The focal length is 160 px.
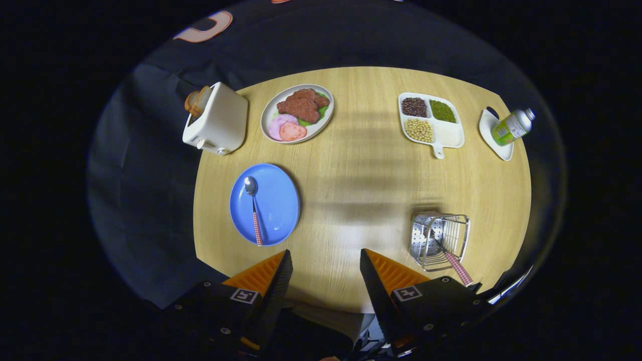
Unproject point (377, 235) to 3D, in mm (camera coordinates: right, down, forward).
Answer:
(101, 107, 295)

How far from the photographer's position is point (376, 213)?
0.303 metres

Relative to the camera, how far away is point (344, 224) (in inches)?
12.48

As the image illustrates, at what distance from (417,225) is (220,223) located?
514 mm

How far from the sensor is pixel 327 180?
0.340m

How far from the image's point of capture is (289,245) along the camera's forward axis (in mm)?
344

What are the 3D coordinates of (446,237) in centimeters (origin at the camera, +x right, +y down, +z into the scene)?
(24.1, 11.5, 24.8)

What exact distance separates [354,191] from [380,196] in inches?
2.04

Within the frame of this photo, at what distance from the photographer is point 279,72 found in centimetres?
52.9

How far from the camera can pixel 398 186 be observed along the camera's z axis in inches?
11.70

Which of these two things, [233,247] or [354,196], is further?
[233,247]

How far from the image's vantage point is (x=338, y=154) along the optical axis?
34.3 centimetres

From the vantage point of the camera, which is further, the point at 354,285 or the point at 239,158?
the point at 239,158

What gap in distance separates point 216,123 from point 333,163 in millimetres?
307

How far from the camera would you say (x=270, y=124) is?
0.388 metres

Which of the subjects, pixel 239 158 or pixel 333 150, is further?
pixel 239 158

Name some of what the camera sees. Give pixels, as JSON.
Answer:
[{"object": "small dish", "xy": [485, 133]}]

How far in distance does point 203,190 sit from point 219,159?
14.4 cm
